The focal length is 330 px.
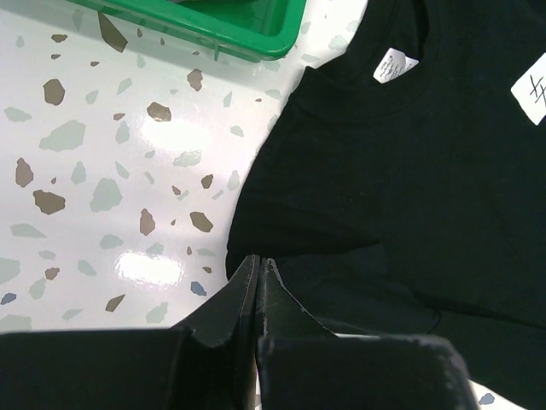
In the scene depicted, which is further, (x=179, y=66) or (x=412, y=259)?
(x=412, y=259)

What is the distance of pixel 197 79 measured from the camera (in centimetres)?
26.2

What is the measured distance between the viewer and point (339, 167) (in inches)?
11.31

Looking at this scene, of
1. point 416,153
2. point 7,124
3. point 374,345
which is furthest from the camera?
point 416,153

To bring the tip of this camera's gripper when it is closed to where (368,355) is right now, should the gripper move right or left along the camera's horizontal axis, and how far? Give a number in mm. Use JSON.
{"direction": "right", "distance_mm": 17}

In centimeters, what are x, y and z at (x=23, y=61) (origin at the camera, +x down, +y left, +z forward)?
(-10.6, 18.5, 23.8)

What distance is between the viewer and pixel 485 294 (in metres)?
0.323

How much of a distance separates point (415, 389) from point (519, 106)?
1.249 feet

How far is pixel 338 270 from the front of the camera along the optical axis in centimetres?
29.4

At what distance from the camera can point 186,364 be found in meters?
0.038

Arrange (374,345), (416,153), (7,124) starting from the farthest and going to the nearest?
1. (416,153)
2. (7,124)
3. (374,345)

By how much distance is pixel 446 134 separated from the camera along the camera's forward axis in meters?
0.304

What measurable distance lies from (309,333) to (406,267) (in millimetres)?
258

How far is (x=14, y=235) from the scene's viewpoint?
0.245 metres

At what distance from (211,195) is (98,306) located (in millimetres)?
124

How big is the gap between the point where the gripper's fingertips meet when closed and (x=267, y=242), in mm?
133

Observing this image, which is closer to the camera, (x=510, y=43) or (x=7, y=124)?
(x=7, y=124)

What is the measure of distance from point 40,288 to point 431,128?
1.151ft

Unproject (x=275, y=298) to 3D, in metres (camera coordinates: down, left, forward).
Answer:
(0.026, 0.001, 0.095)

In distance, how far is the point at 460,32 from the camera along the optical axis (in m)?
0.297

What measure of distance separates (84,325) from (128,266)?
0.057 m

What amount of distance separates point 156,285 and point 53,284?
0.076 m

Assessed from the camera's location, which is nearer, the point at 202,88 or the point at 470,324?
the point at 202,88

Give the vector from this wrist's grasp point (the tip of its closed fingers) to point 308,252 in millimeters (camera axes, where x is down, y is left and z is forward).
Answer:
(14, -34, 141)

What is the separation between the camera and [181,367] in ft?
0.119

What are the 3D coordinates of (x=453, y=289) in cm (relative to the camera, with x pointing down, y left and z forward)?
(7.8, -16.7, 31.6)

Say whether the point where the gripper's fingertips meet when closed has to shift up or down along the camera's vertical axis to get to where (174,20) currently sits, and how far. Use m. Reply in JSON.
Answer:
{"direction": "up", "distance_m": 0.139}
